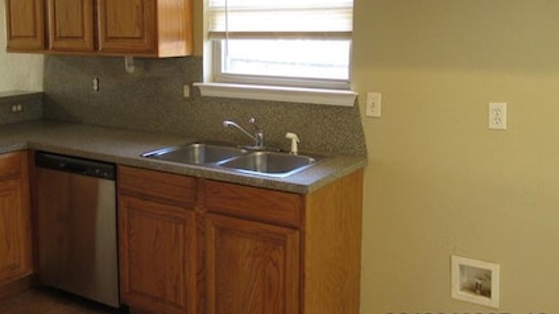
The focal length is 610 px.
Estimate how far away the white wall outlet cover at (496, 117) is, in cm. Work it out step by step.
Opposite edges: (497, 102), (497, 130)
Physical size ≈ 11.7 cm
Size in the image = 130 - 102 = 28 px
Distance from the camera = focal length × physical size / size in the image = 610 × 11.7 / 28 = 254.9 cm
